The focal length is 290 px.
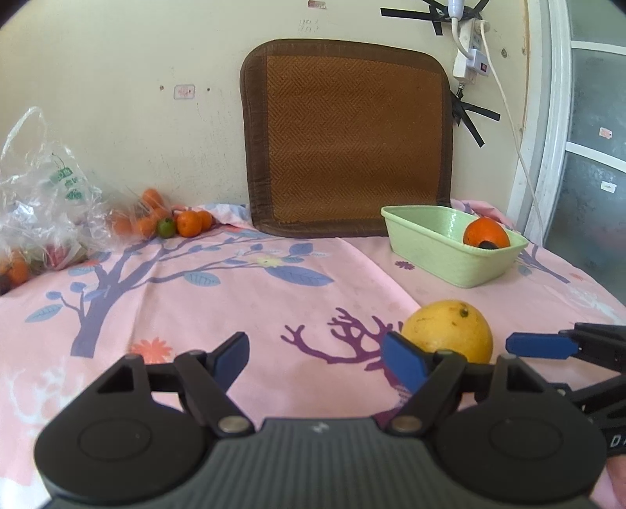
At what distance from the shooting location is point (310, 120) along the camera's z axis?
0.424 m

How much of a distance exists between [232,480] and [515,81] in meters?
0.834

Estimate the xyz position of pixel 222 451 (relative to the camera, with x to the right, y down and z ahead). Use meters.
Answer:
(-0.019, 0.035, 0.046)

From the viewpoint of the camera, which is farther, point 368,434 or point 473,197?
point 473,197

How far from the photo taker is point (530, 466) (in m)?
0.036

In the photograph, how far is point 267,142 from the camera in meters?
0.425

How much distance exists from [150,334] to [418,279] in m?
0.270

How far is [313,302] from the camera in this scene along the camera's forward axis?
25.4 cm

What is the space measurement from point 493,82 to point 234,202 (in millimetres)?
623

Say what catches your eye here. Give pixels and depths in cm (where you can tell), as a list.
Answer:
- orange (485, 231): 33.2 cm
- tabletop (243, 297): 25.1 cm
- plastic bag (47, 207)

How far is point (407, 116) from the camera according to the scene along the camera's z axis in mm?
452

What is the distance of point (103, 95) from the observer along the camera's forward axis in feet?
1.004

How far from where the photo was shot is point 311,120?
0.425 m

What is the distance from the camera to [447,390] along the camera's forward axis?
0.234 feet

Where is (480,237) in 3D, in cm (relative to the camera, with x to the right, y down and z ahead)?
(20.7, -4.1, 33.4)

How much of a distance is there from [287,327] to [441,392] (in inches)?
6.33

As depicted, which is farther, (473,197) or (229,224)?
(473,197)

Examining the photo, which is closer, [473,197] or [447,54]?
[447,54]
